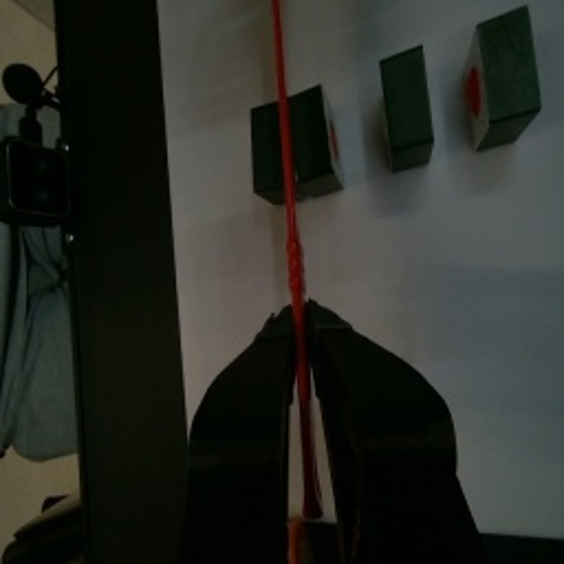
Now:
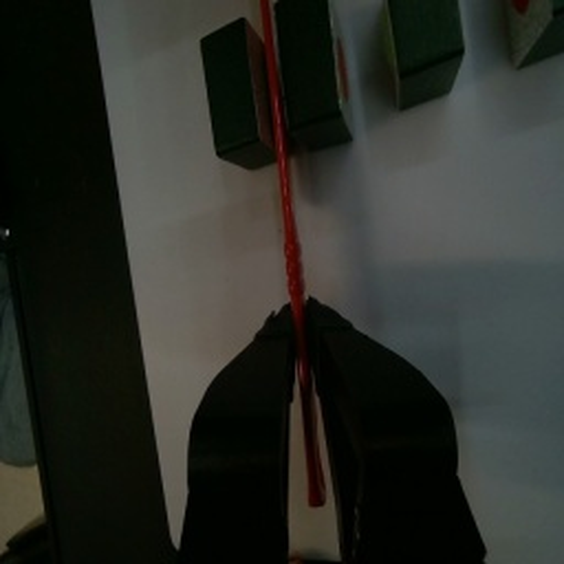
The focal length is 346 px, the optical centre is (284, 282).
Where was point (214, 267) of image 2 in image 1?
[231, 300]
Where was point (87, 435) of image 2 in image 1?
[117, 436]
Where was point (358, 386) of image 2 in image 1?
on the gripper
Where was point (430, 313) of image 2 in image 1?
[388, 337]
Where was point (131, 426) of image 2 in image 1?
[156, 428]
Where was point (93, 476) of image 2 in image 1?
[120, 473]
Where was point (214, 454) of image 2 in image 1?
on the gripper
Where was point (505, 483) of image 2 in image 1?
hidden
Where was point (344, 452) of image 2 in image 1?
on the gripper
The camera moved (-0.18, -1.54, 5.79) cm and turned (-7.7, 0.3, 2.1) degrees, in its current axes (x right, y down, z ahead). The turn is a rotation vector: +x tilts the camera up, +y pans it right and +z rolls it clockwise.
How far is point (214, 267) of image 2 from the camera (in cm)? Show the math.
Match in image 1: (231, 300)
Lens distortion: small
With the camera's turn undone = (231, 300) rotated by (7.7, -0.3, -2.1) degrees = (229, 255)
Disparity in x = 229 - 214 = 15 px
Pixels from centre = 229 - 284 = -55 px
Depth = (focal length * move right - pixels from centre * move ahead) / disparity = (346 * (-0.18) - (-55) * 5.79) / 15 = (-62.28 - (-318.45)) / 15 = 256.17 / 15 = 17.1 cm
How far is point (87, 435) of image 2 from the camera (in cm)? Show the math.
Match in image 1: (117, 436)
Lens distortion: small, but non-square pixels can throw off triangulation
Depth by eye: about 22.5 cm
